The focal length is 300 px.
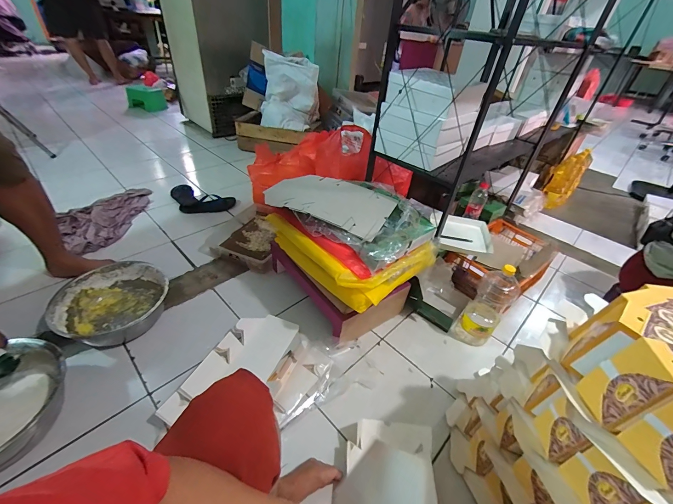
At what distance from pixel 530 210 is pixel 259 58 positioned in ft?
5.735

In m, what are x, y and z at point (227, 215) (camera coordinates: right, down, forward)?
(-0.529, -0.180, 1.459)

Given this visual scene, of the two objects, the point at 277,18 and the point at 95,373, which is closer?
the point at 95,373

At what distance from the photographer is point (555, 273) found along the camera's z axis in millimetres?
1295

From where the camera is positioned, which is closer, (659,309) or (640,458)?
(640,458)

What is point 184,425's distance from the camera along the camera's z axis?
1.237 feet

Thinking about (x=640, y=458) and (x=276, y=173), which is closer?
(x=640, y=458)

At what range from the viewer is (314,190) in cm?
97.5

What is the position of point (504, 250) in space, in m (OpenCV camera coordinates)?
(0.656, -0.006, 1.174)

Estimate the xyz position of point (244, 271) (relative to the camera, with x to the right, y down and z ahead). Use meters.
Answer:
(-0.348, 0.075, 1.131)

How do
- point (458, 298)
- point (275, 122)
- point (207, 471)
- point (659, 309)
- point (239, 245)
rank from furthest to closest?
point (275, 122)
point (239, 245)
point (458, 298)
point (659, 309)
point (207, 471)

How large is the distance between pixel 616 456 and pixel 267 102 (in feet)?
6.786

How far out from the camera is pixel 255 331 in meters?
0.920

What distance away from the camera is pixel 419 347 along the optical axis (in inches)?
37.96

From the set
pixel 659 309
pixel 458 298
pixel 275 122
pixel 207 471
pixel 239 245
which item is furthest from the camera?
pixel 275 122

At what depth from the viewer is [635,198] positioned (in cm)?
195.8

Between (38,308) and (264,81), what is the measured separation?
65.73 inches

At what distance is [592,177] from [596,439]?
7.840 feet

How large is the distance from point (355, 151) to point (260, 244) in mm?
554

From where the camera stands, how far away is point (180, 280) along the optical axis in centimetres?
108.8

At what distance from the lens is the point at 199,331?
926mm

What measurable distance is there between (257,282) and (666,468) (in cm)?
102.8

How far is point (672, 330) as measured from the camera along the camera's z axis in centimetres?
41.6
